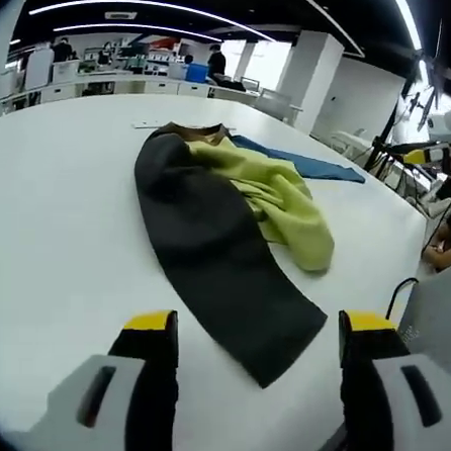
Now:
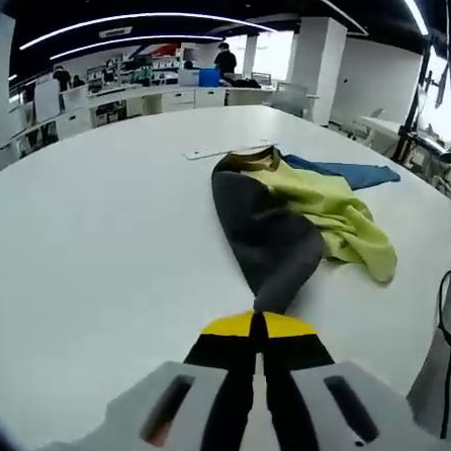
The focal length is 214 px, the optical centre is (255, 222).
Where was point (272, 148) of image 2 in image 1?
[220, 125]
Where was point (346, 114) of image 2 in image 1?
[327, 130]
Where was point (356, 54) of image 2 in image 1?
[349, 74]
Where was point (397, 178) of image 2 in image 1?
[361, 180]
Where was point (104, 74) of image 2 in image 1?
[100, 55]
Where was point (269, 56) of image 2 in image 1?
[263, 64]
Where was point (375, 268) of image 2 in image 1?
[301, 252]
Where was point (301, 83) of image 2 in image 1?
[287, 93]
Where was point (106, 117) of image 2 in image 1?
hidden
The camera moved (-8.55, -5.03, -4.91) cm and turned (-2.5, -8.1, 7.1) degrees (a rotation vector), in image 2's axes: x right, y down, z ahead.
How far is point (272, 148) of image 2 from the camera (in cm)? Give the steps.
Same point in image 1: (220, 125)
Lens distortion: too large to triangulate
Estimated depth ≈ 49.2 cm
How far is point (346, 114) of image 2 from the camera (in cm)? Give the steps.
Same point in image 1: (327, 130)
Lens distortion: too large to triangulate
Estimated depth ≈ 432.4 cm
